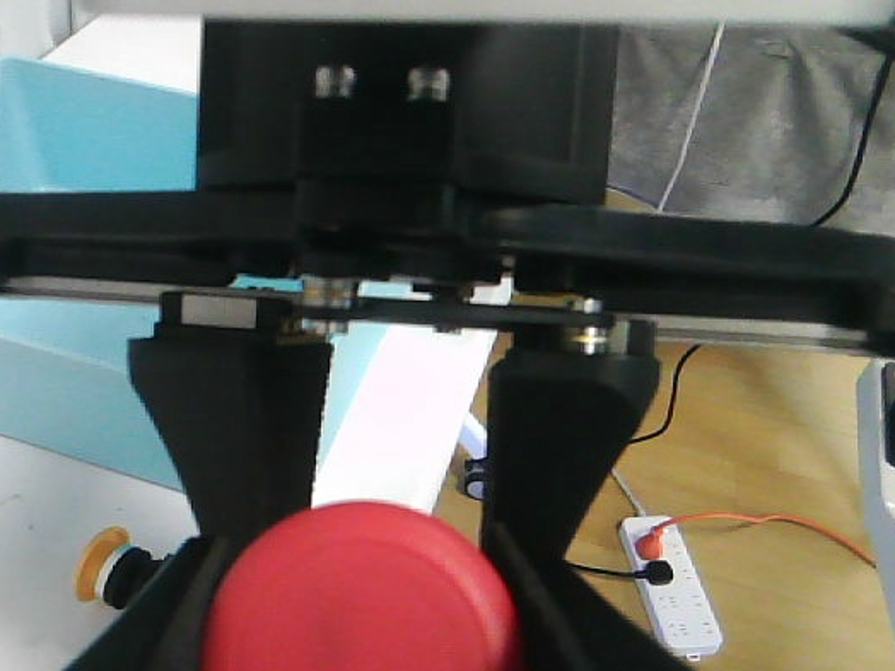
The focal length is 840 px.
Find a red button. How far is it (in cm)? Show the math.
Location: (362, 665)
Endpoints: (202, 660), (521, 660)
Apparent size = 521 - 202 = 319 px
Actual size ≈ 3.5 cm
Depth = focal length * actual size / apparent size = 840 * 3.5 / 319 = 9.2 cm
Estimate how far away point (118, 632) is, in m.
0.084
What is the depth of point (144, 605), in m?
0.090
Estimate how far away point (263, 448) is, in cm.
13.6
